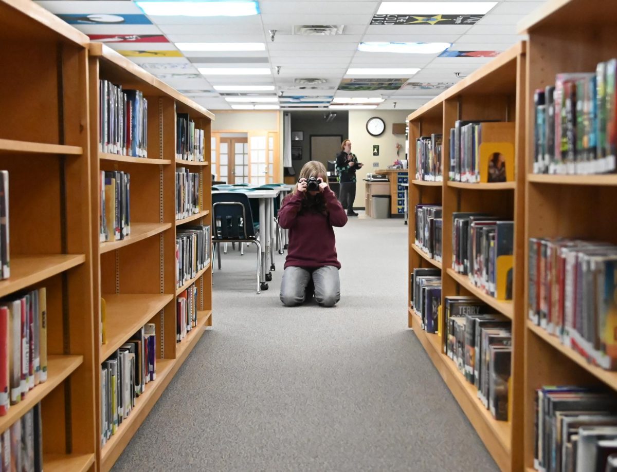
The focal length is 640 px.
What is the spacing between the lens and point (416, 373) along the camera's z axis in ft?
9.25

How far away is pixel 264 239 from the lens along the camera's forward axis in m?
5.06

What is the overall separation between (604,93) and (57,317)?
1.41m

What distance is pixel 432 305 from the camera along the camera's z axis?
3.08 meters

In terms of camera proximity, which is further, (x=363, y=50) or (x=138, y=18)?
(x=363, y=50)

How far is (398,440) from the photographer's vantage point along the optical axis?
2102mm

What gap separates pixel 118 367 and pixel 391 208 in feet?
35.6

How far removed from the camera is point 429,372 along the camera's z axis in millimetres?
2822

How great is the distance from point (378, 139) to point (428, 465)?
13746mm

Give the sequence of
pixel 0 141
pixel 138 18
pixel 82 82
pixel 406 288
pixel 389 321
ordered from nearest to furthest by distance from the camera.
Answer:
pixel 0 141 → pixel 82 82 → pixel 389 321 → pixel 406 288 → pixel 138 18

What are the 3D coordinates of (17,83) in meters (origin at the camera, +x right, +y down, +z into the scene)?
(-0.75, -0.40, 1.66)

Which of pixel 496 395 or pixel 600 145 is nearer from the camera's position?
pixel 600 145

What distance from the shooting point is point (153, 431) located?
2182 millimetres

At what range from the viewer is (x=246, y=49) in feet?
26.5

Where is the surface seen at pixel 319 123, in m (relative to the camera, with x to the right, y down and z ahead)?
(0.33, -3.39, 19.36)

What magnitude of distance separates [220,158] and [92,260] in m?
13.8

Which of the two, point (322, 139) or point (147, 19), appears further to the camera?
point (322, 139)

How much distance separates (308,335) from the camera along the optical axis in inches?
137

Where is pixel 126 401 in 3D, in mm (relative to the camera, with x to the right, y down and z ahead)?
(-586, 534, 2074)

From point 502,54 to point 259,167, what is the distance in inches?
534

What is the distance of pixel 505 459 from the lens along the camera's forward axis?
1.80 meters

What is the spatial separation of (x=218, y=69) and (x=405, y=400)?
311 inches

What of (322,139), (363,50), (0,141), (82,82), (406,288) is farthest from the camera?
(322,139)
